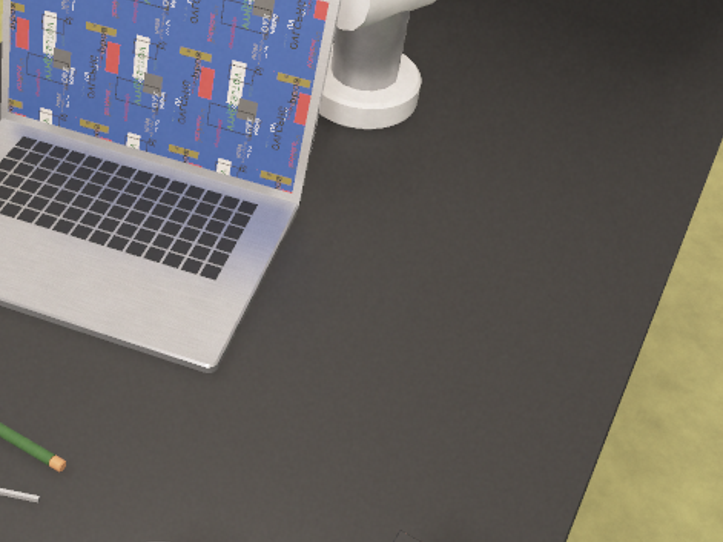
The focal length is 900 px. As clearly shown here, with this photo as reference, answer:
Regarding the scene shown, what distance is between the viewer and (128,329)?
77.3cm

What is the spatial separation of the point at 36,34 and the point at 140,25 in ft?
0.38

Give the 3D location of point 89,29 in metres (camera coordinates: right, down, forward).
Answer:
(-0.268, -0.238, 0.882)

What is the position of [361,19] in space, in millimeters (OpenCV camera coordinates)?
(-1, -253, 922)

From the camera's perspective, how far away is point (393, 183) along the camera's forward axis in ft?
3.18

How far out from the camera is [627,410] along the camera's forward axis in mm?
1591

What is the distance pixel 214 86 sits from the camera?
2.882 ft

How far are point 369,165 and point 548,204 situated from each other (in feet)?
0.64

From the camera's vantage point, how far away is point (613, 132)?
42.45 inches

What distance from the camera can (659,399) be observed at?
161.7cm

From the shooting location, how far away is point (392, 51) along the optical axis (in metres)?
0.99

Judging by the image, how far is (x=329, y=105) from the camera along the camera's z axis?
1.01 meters

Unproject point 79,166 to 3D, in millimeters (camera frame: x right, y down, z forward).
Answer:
(-289, -107, 908)

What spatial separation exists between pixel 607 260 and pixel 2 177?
61.1 cm

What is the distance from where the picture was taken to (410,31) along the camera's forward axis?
46.35 inches
